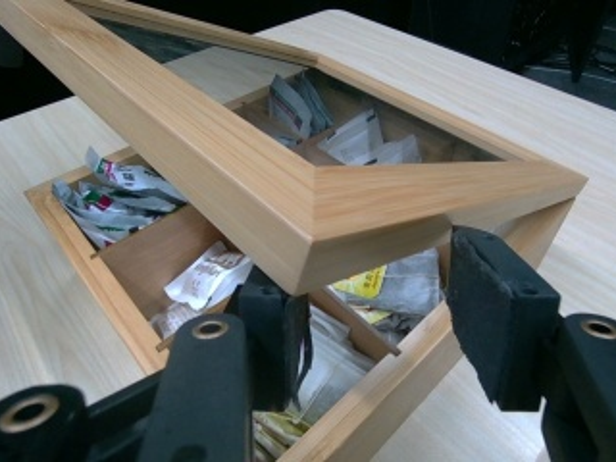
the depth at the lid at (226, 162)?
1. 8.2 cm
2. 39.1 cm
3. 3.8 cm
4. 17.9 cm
1.

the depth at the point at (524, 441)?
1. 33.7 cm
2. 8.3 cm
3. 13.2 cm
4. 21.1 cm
4.

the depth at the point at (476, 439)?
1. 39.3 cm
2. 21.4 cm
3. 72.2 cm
2.

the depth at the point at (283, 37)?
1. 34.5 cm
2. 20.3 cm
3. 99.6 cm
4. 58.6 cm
4.

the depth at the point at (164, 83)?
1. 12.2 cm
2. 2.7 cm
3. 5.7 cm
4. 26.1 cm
1.

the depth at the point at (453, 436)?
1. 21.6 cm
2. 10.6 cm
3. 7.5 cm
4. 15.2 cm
1.

